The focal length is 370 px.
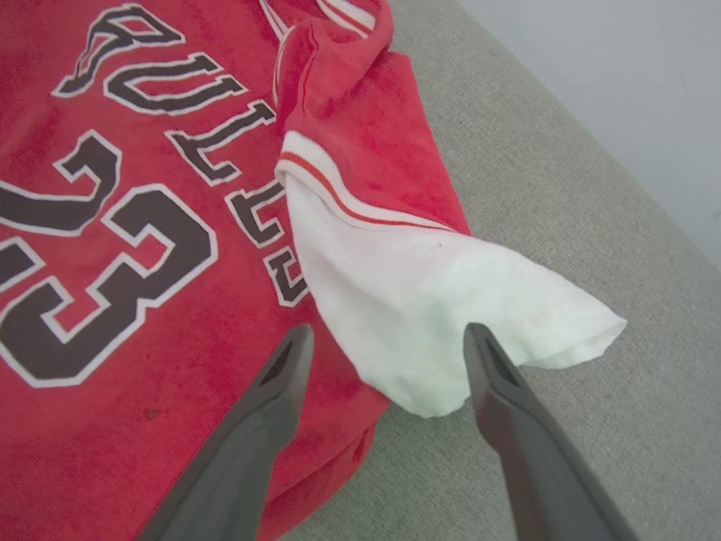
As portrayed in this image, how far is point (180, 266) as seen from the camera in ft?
0.50

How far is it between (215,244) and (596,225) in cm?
25.8

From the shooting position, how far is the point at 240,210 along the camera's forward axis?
0.17 meters

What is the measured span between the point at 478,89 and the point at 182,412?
283 millimetres

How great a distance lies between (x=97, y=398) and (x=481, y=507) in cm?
17.2

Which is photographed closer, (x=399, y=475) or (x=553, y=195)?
(x=399, y=475)

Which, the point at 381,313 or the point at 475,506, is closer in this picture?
the point at 381,313

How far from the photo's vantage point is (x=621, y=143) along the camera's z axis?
0.41 meters

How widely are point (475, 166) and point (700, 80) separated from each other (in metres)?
0.28

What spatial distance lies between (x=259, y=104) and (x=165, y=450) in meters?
0.16

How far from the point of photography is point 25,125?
0.507ft

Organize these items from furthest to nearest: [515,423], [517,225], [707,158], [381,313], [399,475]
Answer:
1. [707,158]
2. [517,225]
3. [399,475]
4. [381,313]
5. [515,423]

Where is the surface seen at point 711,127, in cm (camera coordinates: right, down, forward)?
(35.1, -14.3, 34.1)

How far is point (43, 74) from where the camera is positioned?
166mm

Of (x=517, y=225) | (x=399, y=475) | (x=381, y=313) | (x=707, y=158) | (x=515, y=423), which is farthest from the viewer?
(x=707, y=158)

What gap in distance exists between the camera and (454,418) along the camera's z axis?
0.603 ft

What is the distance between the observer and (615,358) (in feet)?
0.74

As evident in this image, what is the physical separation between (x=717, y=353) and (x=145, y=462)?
0.38 meters

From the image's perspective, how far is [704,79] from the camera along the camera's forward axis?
32.1 centimetres

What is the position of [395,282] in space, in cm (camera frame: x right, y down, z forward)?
(1.3, 0.5, 13.8)

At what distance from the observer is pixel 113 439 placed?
13.3 centimetres

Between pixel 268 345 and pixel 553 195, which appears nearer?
pixel 268 345

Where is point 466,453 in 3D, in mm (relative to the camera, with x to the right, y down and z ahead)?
(52, 91, 181)
